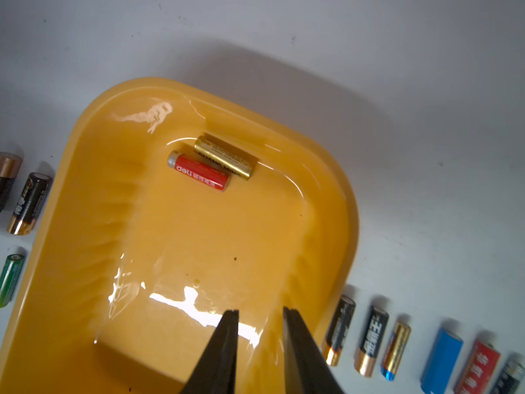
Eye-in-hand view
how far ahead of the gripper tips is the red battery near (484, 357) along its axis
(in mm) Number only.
38
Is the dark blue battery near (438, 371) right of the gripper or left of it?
right
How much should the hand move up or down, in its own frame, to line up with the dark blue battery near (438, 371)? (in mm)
down 101
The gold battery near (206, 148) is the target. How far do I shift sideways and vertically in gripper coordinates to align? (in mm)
left 39, up 44
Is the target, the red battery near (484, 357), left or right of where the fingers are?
right
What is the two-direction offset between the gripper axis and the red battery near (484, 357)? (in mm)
right 174, down 91
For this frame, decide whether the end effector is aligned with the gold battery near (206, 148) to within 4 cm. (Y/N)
N
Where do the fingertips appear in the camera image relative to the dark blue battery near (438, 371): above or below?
above
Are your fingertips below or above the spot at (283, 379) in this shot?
above
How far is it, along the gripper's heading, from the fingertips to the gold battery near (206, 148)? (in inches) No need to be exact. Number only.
4
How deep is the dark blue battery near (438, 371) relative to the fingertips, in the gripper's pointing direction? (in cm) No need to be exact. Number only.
3
